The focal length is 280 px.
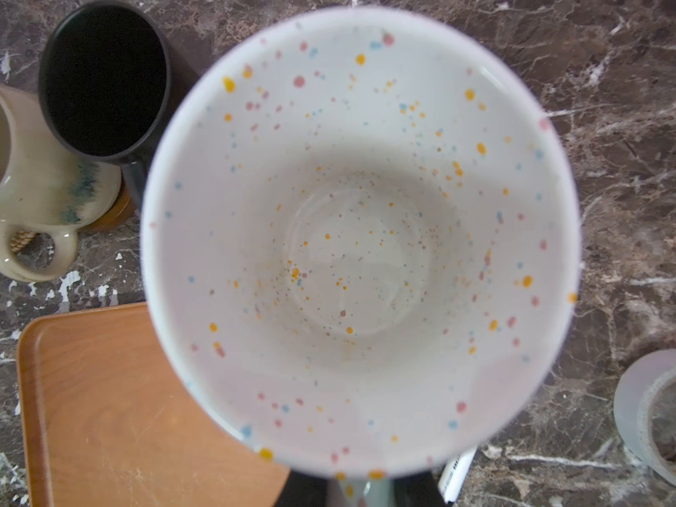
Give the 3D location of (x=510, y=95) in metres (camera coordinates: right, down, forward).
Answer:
(0.034, -0.029, 0.054)

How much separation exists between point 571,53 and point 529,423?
0.977 feet

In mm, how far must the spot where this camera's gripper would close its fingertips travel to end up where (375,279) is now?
58

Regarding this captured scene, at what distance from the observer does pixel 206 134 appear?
6.2 centimetres

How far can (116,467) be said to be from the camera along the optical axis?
0.970ft

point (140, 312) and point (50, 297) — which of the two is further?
point (50, 297)

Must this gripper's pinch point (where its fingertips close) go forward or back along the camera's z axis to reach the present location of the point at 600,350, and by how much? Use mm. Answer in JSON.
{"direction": "forward", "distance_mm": 128}

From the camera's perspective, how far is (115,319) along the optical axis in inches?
11.75

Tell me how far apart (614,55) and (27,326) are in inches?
23.10

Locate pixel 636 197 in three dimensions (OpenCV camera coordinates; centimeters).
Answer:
(24.8, -4.4, 21.9)

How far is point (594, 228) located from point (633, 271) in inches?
1.76

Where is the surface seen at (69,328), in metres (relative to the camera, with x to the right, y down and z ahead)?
(-0.272, 0.071, 0.308)

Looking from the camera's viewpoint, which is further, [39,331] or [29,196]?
[39,331]

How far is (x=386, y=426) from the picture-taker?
6.5 cm

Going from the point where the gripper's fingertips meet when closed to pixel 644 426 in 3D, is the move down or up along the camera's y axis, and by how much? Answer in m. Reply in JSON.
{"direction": "down", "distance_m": 0.070}

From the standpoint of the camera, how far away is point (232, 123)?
0.212ft

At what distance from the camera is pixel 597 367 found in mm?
222

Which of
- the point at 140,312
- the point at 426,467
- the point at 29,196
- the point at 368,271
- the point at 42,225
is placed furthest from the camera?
the point at 140,312

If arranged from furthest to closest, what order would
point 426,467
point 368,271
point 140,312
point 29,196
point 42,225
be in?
point 140,312
point 42,225
point 29,196
point 368,271
point 426,467

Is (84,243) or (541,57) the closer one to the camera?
(541,57)

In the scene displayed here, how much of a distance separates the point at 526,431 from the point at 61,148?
16.64 inches

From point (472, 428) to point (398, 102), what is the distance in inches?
2.76

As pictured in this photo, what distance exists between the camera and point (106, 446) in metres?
0.30

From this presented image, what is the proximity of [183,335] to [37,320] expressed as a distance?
0.36 meters

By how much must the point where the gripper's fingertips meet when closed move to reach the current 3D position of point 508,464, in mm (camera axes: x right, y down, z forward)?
(141, 119, 139)

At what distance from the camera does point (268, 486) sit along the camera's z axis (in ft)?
0.87

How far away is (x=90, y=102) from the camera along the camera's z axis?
210 millimetres
